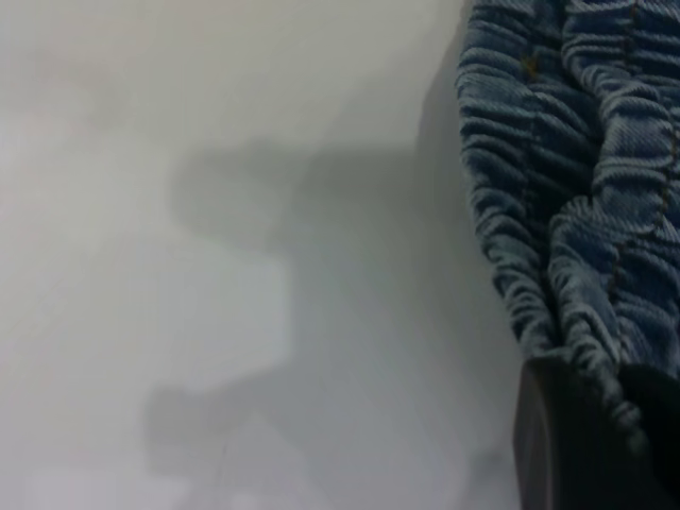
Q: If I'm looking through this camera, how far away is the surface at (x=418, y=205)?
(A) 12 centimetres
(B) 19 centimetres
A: (B) 19 centimetres
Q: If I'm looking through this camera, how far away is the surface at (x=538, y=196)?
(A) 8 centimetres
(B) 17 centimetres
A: (B) 17 centimetres
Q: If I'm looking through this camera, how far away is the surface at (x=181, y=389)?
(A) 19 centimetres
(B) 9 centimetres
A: (A) 19 centimetres
